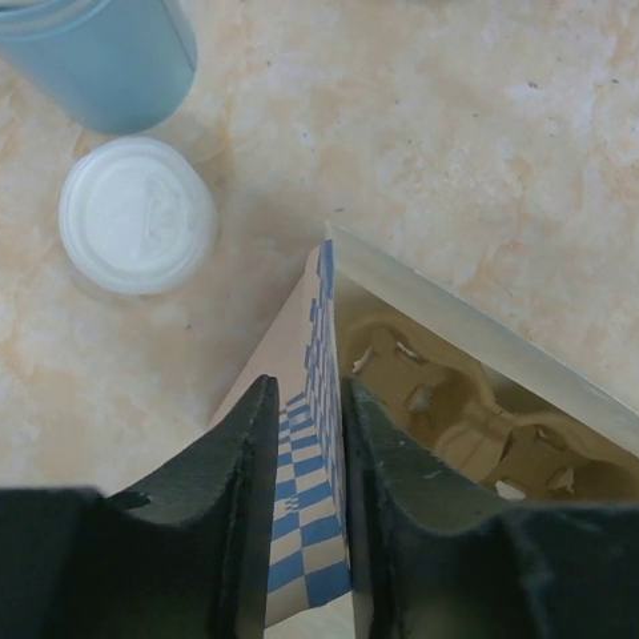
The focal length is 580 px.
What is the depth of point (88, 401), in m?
0.393
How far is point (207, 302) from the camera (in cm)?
39.2
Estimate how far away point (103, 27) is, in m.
0.269
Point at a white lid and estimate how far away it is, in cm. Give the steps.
Location: (136, 203)
Opposite edges: (78, 162), (190, 274)
Size in pixels = sqrt((190 - 78)^2 + (274 - 162)^2) = 158 px
Real size ≈ 9.3 cm
Distance = focal length * real size / size in pixels = 580 * 9.3 / 158 = 34.1 cm
